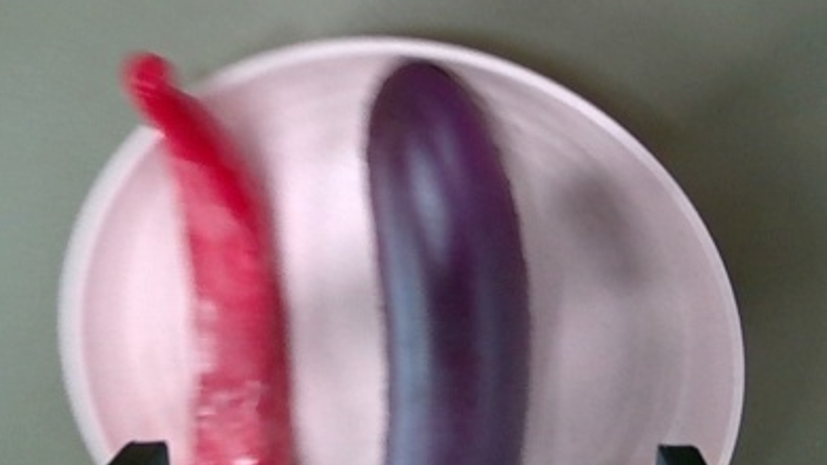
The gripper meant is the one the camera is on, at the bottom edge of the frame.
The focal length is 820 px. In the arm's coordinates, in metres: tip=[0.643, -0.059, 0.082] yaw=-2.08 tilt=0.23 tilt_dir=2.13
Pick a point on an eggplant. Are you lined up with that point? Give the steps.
Eggplant: at (445, 358)
Where the gripper would land: (446, 349)
Error right in the image ≈ -0.001 m
Error up in the image ≈ -0.003 m
Image right, in the arm's axes = (cos(yaw), sin(yaw)) = (cos(-2.08), sin(-2.08)) = (-0.487, -0.873)
Image up, in the arm's axes = (-sin(yaw), cos(yaw)) = (0.873, -0.487)
Move = error right × image right + error up × image up = -0.001 × (-0.487, -0.873) + (-0.003) × (0.873, -0.487) = (-0.002, 0.002) m
New position = tip + move = (0.643, -0.059) + (-0.002, 0.002) = (0.641, -0.057) m
Distance to move = √((-0.002)² + 0.002²) = 0.003 m
Lined up (within 0.02 m)? 0.003 < 0.02, so yes
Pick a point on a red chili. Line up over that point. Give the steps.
Red chili: at (223, 337)
Where the gripper would land: (446, 349)
Error right in the image ≈ -0.068 m
Error up in the image ≈ -0.011 m
Image right, in the arm's axes = (cos(yaw), sin(yaw)) = (cos(-2.08), sin(-2.08)) = (-0.487, -0.873)
Image up, in the arm's axes = (-sin(yaw), cos(yaw)) = (0.873, -0.487)
Move = error right × image right + error up × image up = -0.068 × (-0.487, -0.873) + (-0.011) × (0.873, -0.487) = (0.024, 0.065) m
New position = tip + move = (0.643, -0.059) + (0.024, 0.065) = (0.667, 0.006) m
Distance to move = √(0.024² + 0.065²) = 0.069 m
Lined up before moving (within 0.02 m)? 0.069 ≥ 0.02, so no
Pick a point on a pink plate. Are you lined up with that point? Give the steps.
Pink plate: at (631, 271)
Where the gripper would land: (446, 349)
Error right in the image ≈ 0.049 m
Error up in the image ≈ 0.005 m
Image right, in the arm's axes = (cos(yaw), sin(yaw)) = (cos(-2.08), sin(-2.08)) = (-0.487, -0.873)
Image up, in the arm's axes = (-sin(yaw), cos(yaw)) = (0.873, -0.487)
Move = error right × image right + error up × image up = 0.049 × (-0.487, -0.873) + 0.005 × (0.873, -0.487) = (-0.019, -0.045) m
New position = tip + move = (0.643, -0.059) + (-0.019, -0.045) = (0.624, -0.104) m
Distance to move = √((-0.019)² + (-0.045)²) = 0.049 m
Lined up (within 0.02 m)? 0.049 ≥ 0.02, so no
